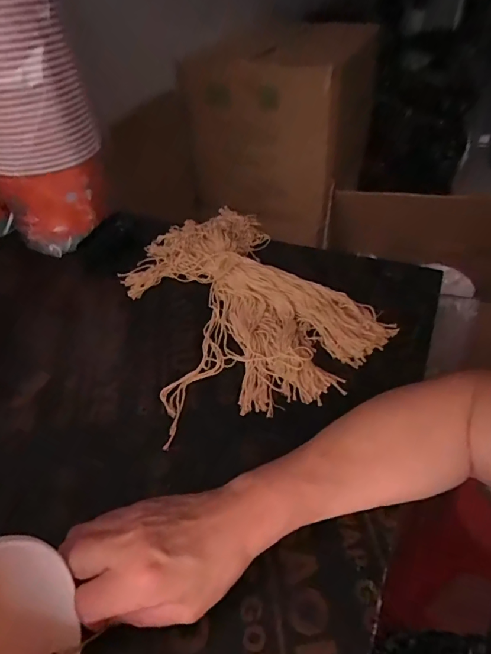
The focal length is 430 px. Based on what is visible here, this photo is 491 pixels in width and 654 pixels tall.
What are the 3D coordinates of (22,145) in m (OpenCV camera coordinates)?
(-0.287, -0.234, 0.548)

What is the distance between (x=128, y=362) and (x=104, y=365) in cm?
2.6

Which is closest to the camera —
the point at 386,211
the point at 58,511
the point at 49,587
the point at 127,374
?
the point at 49,587

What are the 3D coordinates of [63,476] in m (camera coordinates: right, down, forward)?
(-0.161, 0.132, 0.375)

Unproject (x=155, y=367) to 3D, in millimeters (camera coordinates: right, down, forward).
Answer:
(-100, 45, 470)

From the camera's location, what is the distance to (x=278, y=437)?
1.294ft

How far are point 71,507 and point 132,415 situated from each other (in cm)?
9.7

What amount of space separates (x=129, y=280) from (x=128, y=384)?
19.3 cm

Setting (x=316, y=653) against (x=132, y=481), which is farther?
(x=132, y=481)

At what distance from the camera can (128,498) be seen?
35.6 cm

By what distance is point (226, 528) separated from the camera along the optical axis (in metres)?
0.280

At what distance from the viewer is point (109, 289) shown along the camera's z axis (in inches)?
23.45

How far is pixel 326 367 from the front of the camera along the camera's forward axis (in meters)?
0.467

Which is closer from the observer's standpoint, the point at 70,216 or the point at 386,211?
the point at 70,216

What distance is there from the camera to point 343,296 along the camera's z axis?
50.7 cm

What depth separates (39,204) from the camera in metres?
0.589

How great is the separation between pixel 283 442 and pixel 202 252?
0.310 metres

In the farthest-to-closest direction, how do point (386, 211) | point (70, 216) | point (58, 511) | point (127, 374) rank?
point (386, 211)
point (70, 216)
point (127, 374)
point (58, 511)

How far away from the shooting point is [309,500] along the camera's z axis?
300mm

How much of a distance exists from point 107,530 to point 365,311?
1.126ft

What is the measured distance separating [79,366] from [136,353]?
6.4cm

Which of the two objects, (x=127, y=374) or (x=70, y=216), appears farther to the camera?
(x=70, y=216)

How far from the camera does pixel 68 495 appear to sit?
361mm
